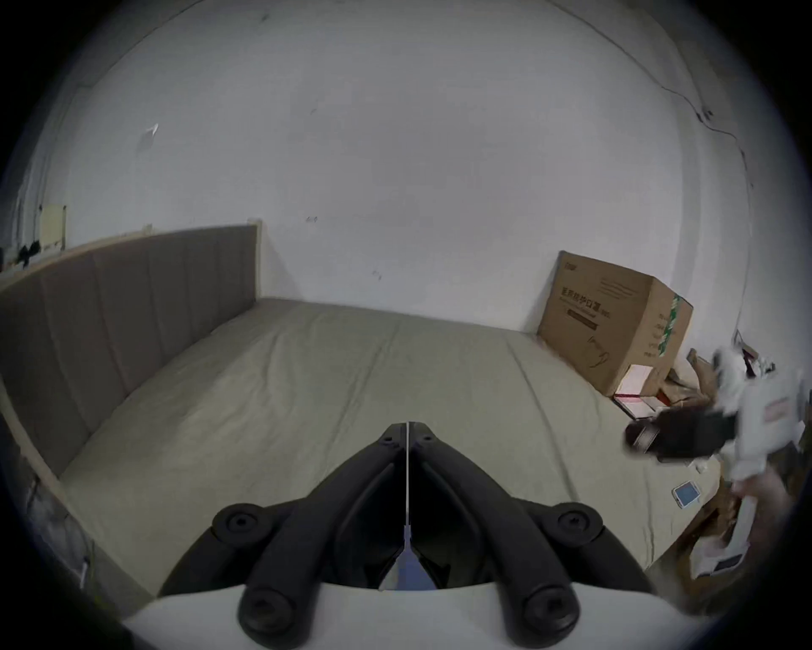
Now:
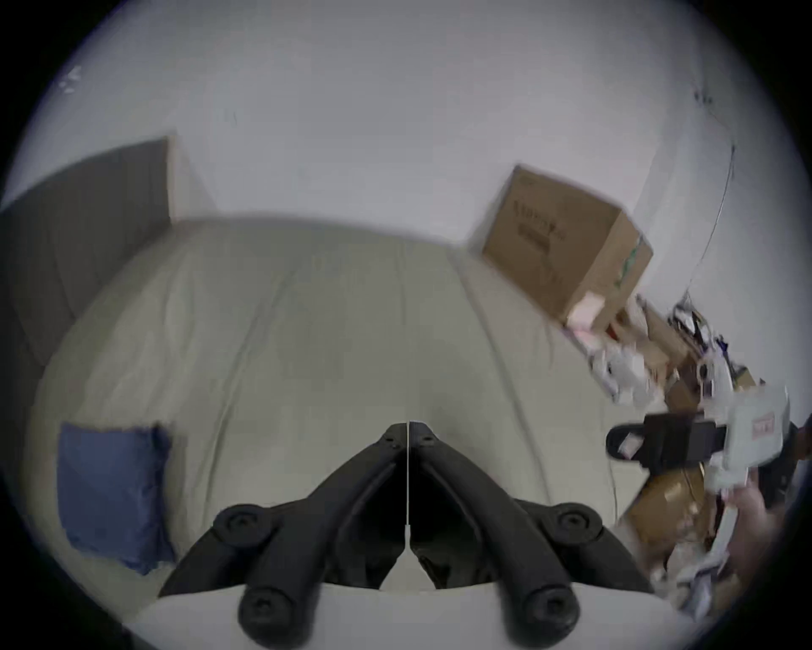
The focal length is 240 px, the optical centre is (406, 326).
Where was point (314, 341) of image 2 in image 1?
[398, 420]
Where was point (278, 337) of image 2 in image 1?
[369, 414]
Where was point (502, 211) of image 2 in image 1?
[552, 295]
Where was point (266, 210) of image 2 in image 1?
[345, 300]
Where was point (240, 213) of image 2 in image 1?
[321, 300]
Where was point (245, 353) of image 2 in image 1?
[342, 425]
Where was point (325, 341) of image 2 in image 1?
[407, 420]
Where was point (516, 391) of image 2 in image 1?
[562, 461]
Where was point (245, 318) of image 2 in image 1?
[340, 396]
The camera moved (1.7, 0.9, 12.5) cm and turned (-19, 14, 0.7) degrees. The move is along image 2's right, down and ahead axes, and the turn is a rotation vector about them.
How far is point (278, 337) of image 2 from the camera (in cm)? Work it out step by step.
Same point in image 1: (369, 414)
Lens distortion: too large to triangulate
Estimated depth ≈ 37.6 cm
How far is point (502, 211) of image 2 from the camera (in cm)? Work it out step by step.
Same point in image 1: (552, 295)
Lens distortion: too large to triangulate
Estimated depth ≈ 106.7 cm
